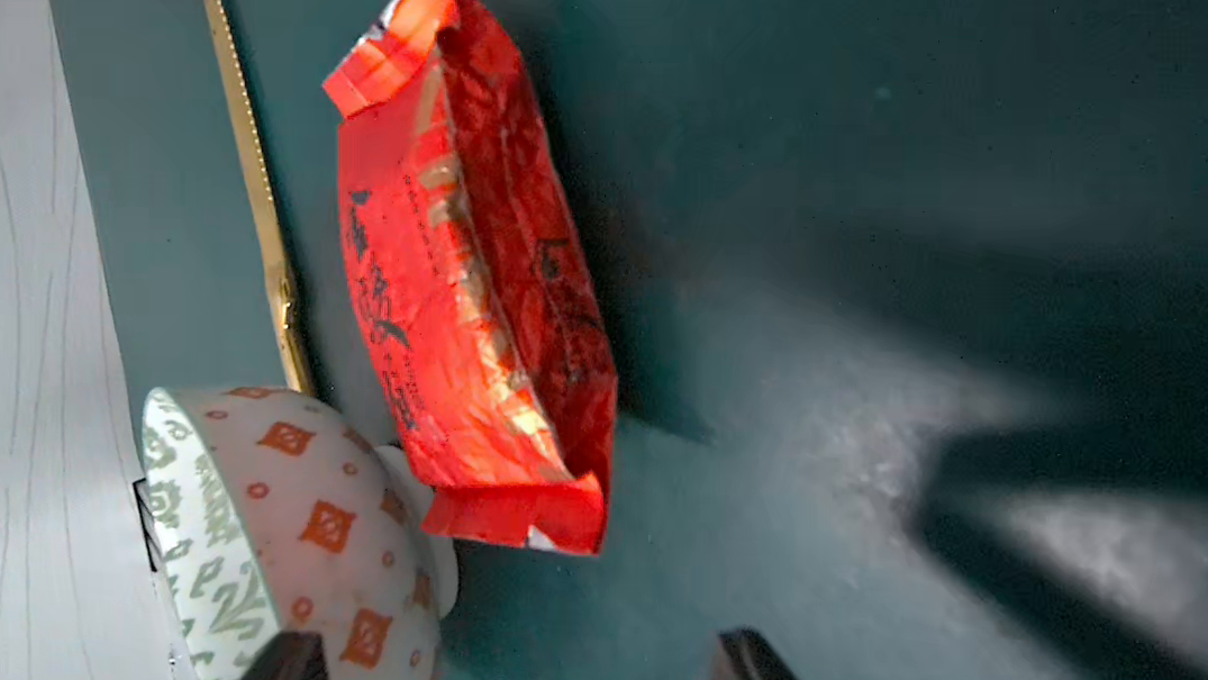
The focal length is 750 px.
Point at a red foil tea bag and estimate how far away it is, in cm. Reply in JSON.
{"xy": [477, 309], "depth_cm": 12.3}
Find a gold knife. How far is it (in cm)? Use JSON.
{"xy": [215, 5], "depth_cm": 25.5}
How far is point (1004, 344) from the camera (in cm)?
8.9
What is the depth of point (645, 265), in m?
0.131
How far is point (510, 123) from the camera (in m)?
0.132
